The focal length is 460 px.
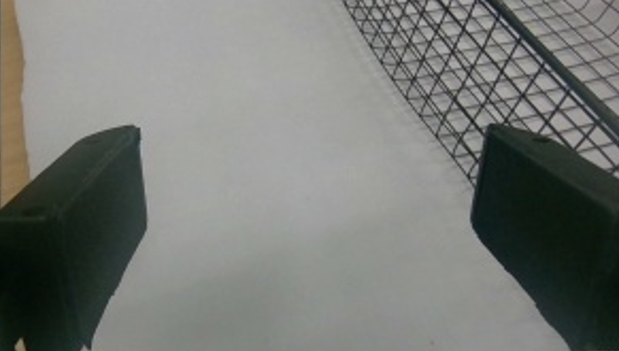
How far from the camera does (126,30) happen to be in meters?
0.26

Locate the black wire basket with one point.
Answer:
[511, 39]

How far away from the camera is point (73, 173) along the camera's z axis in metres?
0.08

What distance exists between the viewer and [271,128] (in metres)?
0.23

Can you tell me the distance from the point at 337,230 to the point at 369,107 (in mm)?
74

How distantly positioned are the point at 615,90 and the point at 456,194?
12.2cm

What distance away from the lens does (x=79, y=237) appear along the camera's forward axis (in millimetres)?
74

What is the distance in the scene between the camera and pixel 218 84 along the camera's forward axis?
24.0 centimetres

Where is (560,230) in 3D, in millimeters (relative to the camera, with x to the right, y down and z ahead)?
(44, 10, 84)

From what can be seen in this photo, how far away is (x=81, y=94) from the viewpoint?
9.07 inches

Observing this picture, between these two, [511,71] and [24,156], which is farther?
[511,71]

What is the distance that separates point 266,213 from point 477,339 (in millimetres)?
94

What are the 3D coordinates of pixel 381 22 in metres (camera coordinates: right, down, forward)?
(0.043, -0.091, 0.276)

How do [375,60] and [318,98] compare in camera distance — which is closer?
[318,98]

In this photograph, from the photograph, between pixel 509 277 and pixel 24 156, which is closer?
pixel 509 277

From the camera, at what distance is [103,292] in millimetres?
82

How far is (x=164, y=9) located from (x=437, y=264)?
213mm

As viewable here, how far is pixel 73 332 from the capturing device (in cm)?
7.2
